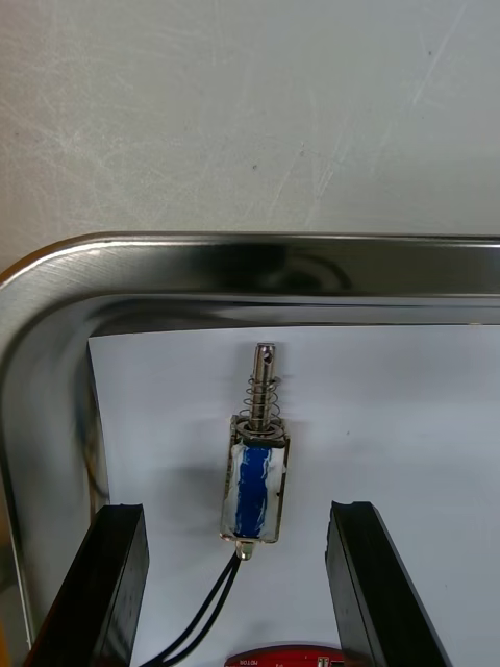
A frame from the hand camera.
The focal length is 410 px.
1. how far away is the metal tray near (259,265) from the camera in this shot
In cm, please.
7.7 cm
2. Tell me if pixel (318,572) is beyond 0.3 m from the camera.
no
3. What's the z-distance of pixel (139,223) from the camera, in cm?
10.5 cm
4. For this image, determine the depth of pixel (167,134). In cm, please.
10.1 cm
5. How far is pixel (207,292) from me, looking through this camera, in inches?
3.1 in
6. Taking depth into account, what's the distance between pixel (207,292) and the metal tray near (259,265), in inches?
0.4 in
